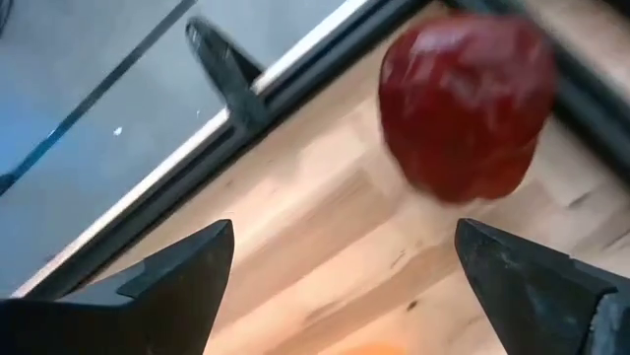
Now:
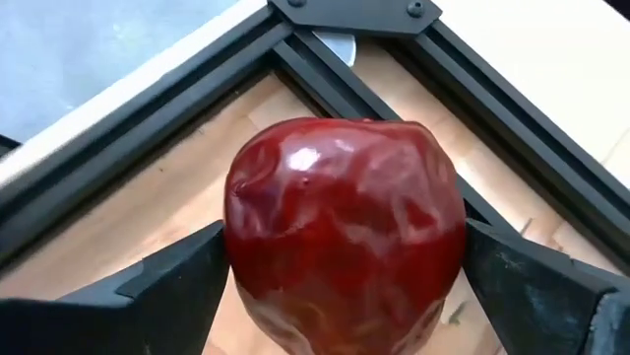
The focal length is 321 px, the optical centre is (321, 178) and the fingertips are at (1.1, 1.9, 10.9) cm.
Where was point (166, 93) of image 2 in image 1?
[360, 19]
